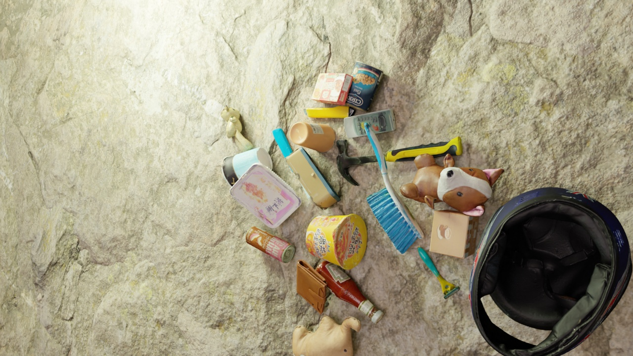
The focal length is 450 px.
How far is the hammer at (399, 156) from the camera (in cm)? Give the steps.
Opposite edges: (336, 157), (461, 154)
Real size parallel to the image plane: about 30.9 cm
Apparent size = sqrt((461 - 336)^2 + (157 - 154)^2) = 125 px
Depth = focal length * real size / apparent size = 450 * 30.9 / 125 = 111.2 cm
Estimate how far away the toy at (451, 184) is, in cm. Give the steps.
Opposite edges: (400, 186), (484, 210)
Real size parallel to the image plane: about 19.0 cm
Apparent size = sqrt((484 - 400)^2 + (210 - 186)^2) = 87 px
Depth = focal length * real size / apparent size = 450 * 19.0 / 87 = 98.3 cm
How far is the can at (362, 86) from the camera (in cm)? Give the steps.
Opposite edges: (370, 65), (354, 107)
Real size parallel to the image plane: about 11.4 cm
Apparent size = sqrt((370 - 354)^2 + (107 - 65)^2) = 45 px
Depth = focal length * real size / apparent size = 450 * 11.4 / 45 = 114.0 cm
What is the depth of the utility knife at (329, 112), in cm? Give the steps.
Opposite edges: (304, 112), (355, 112)
Real size parallel to the image plane: about 13.8 cm
Apparent size = 355 - 304 = 51 px
Depth = focal length * real size / apparent size = 450 * 13.8 / 51 = 121.8 cm
